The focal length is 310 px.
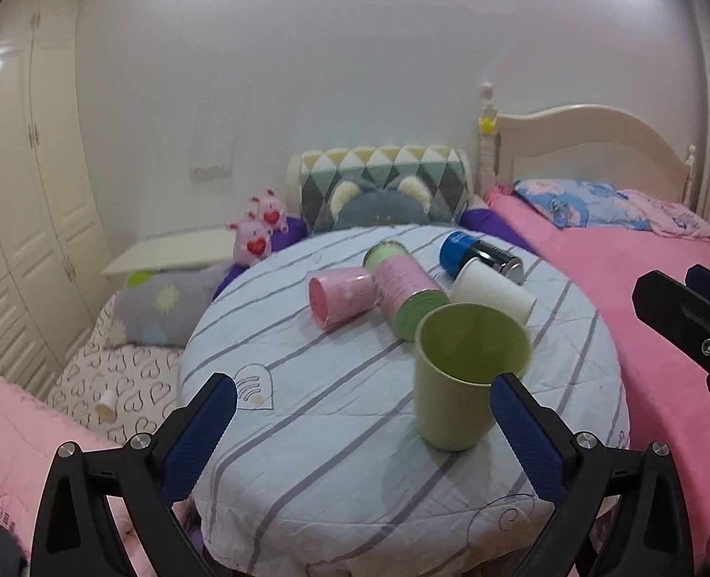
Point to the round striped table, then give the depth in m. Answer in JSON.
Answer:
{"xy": [318, 408], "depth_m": 0.261}

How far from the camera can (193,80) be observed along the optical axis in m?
1.05

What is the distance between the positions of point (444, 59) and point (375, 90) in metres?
0.33

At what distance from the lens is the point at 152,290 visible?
1.02 m

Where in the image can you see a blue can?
(479, 252)

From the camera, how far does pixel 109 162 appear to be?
1247 millimetres

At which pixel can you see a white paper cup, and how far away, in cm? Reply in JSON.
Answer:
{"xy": [494, 290], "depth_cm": 30.3}

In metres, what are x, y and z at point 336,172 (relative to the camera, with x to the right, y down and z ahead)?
(-0.074, -0.448, 1.139)

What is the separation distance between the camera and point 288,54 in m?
1.01

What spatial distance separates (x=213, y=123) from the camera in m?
1.18

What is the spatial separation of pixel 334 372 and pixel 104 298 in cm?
182.4

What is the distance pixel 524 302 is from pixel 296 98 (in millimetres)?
1256

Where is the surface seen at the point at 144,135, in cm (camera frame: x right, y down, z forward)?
(-110.4, -79.7, 118.3)

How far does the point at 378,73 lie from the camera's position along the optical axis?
3.451ft

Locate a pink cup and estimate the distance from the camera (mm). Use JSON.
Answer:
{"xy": [341, 295], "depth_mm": 340}

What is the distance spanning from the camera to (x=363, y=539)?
0.16 m

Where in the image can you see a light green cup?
(461, 375)

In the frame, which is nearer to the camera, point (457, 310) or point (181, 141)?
point (457, 310)

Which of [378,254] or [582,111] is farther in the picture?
[582,111]

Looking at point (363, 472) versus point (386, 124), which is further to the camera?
point (386, 124)

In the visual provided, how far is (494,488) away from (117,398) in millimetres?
1089

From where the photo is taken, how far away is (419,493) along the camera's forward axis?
18.5 centimetres
